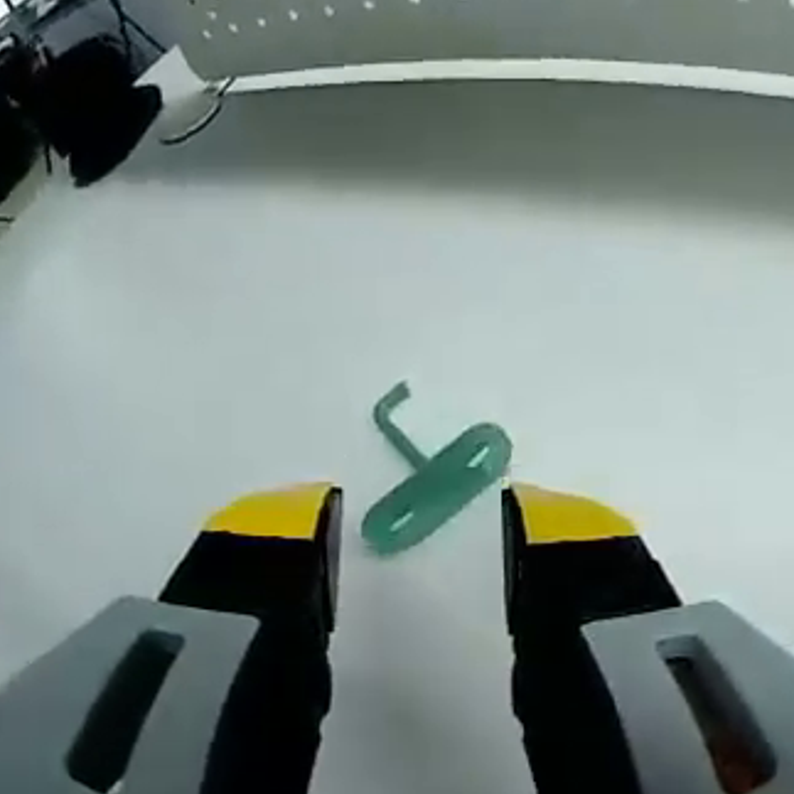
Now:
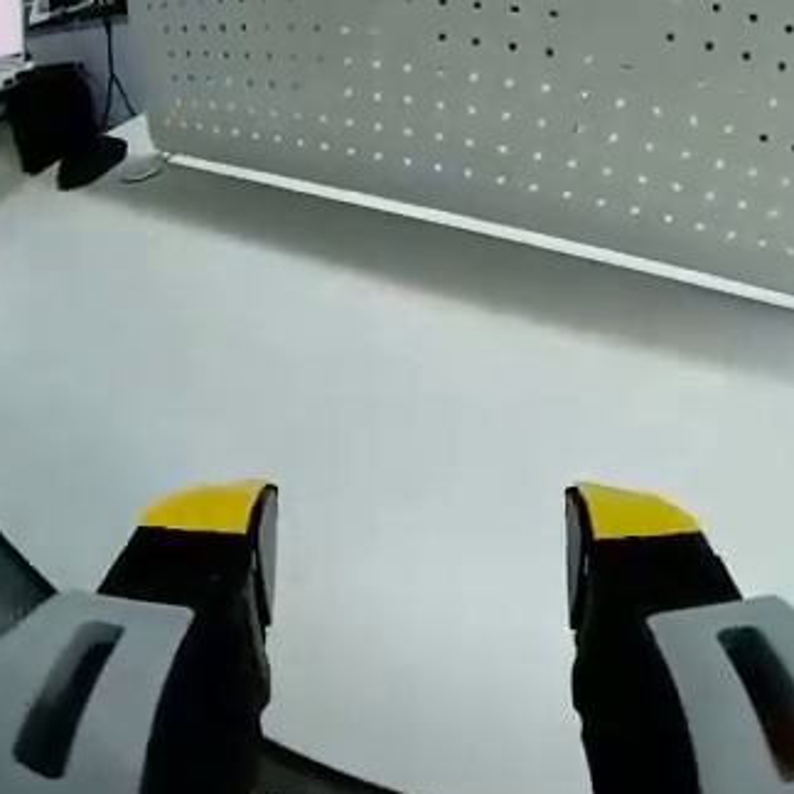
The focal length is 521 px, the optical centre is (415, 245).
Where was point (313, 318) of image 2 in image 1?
[652, 351]
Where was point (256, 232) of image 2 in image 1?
[432, 173]
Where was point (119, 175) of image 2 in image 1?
[159, 137]
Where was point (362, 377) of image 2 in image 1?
out of view
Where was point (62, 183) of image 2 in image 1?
[79, 177]
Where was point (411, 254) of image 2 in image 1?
[743, 159]
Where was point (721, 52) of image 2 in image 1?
out of view
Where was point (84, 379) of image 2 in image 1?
hidden
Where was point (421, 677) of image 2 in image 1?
out of view
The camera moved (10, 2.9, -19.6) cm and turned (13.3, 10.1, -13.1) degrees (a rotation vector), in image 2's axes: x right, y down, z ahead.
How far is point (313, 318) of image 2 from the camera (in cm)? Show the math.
Same point in image 1: (652, 351)
Lens distortion: too large to triangulate
Depth ≈ 33.6 cm
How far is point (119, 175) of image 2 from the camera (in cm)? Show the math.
Same point in image 1: (159, 137)
Lens distortion: too large to triangulate
Depth ≈ 51.1 cm
